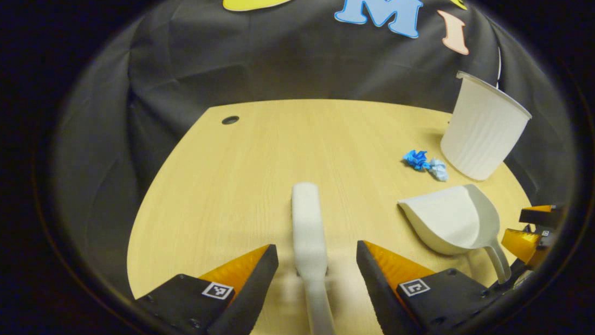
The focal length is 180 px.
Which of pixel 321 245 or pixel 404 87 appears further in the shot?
pixel 404 87

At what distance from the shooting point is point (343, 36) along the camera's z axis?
40.4 centimetres

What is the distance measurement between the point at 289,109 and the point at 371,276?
55.8cm

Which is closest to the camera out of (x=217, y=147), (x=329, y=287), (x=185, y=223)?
(x=329, y=287)

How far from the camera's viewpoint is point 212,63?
1.498ft

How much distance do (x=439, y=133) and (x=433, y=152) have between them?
0.539ft

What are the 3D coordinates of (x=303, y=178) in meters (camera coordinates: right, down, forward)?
(0.012, 0.024, 0.327)

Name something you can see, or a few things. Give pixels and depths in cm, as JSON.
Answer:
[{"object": "broom", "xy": [309, 240], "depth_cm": 18.0}]

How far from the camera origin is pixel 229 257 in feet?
0.693

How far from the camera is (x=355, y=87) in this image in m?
0.546

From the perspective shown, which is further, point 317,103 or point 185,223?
point 317,103

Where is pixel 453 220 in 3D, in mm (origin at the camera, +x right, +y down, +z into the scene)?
(246, 99, 181)

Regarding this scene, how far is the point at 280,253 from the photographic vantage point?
0.714ft

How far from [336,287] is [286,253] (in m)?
0.088

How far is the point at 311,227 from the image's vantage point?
193mm

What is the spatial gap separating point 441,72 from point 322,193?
75.1cm

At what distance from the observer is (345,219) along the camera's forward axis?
25.7 cm

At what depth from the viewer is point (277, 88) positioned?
561 mm
